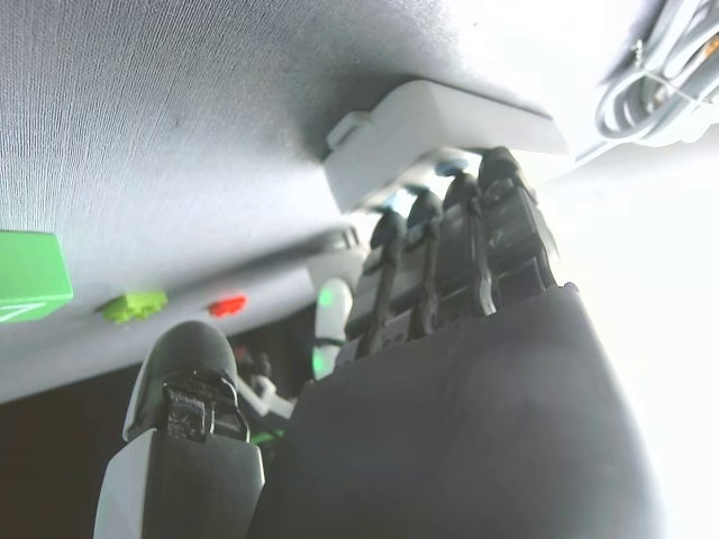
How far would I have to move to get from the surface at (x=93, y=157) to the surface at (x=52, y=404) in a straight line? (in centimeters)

60.1 centimeters

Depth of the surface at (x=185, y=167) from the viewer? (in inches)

6.1 inches

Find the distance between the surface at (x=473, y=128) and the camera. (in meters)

0.165 meters

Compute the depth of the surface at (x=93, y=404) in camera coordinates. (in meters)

0.564 meters

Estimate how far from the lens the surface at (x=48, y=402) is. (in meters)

0.531 meters

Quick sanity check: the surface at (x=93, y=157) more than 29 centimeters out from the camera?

no

